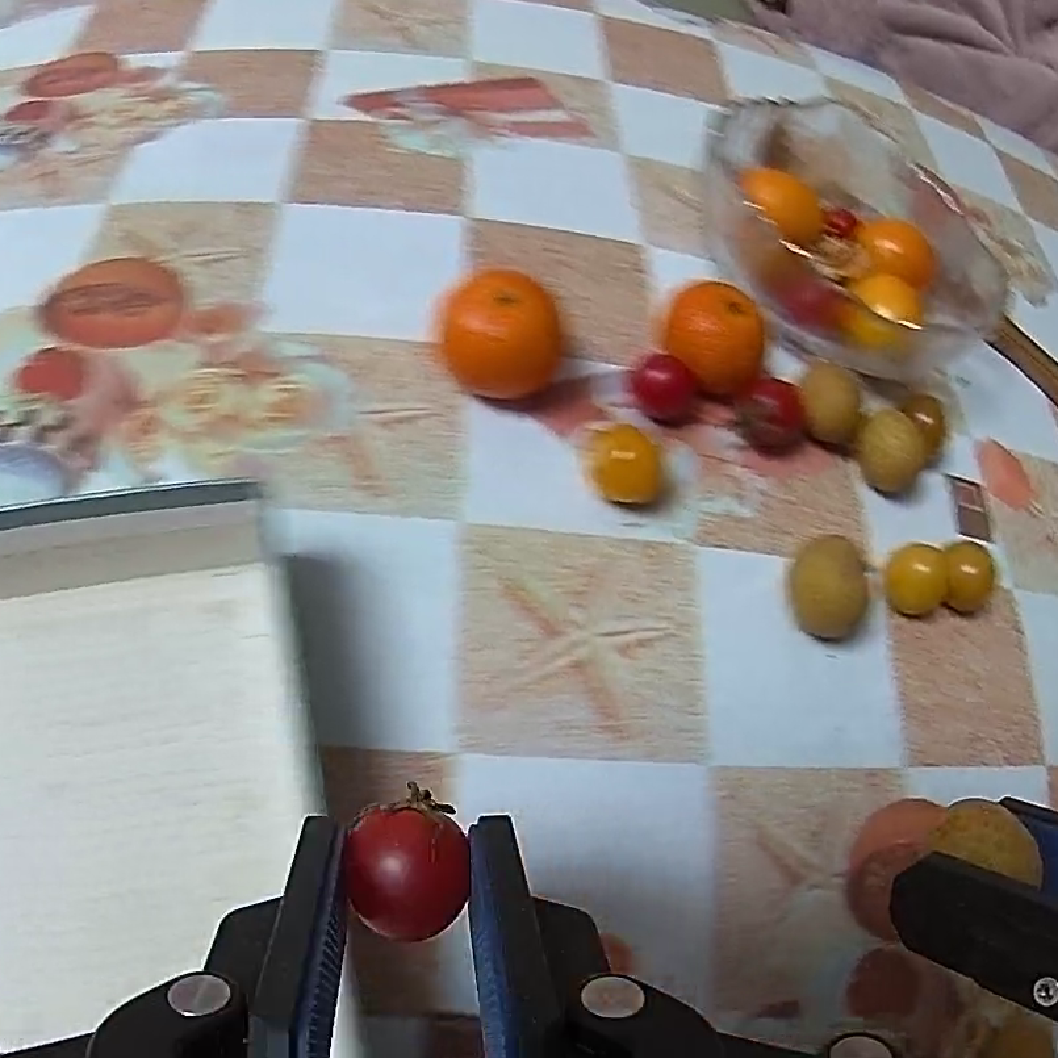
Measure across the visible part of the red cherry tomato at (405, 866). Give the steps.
Real span ≈ 2.1 cm
Opposite edges: (373, 806), (441, 931)
Span in pixels = sqrt((441 - 373)^2 + (931 - 806)^2) = 142 px
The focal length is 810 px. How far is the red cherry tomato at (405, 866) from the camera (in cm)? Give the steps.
Distance from the camera = focal length * real span / span in pixels = 810 * 2.1 / 142 = 12.0 cm
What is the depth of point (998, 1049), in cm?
16.2
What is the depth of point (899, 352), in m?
0.226
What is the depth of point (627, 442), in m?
0.212
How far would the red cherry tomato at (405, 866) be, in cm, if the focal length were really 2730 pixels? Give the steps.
Distance from the camera = focal length * real span / span in pixels = 2730 * 2.1 / 142 = 40.4 cm
